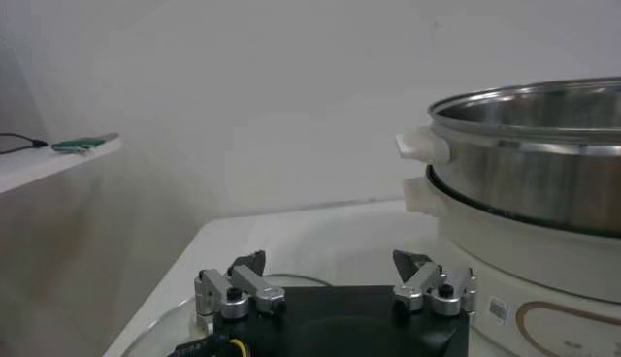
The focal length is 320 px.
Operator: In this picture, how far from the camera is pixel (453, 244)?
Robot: 12.6 inches
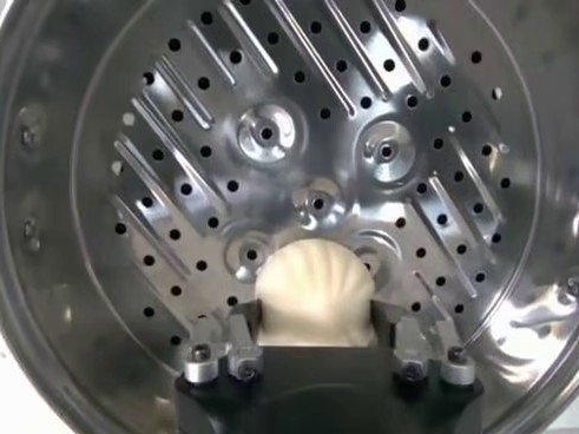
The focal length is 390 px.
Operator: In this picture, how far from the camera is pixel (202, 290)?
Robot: 9.5 inches
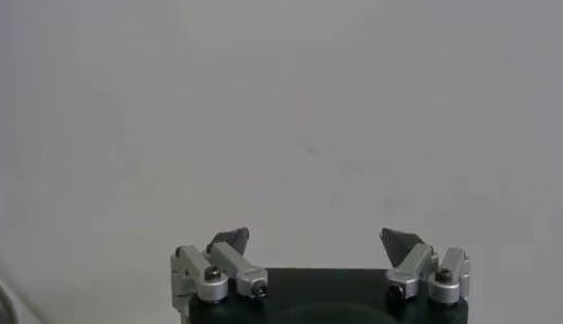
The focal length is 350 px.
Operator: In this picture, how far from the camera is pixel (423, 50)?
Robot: 12.3 inches
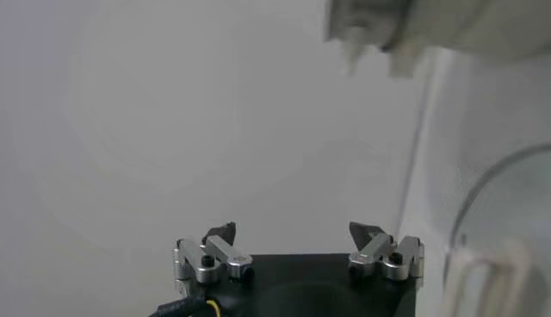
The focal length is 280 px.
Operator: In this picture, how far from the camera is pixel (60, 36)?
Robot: 26.1 inches
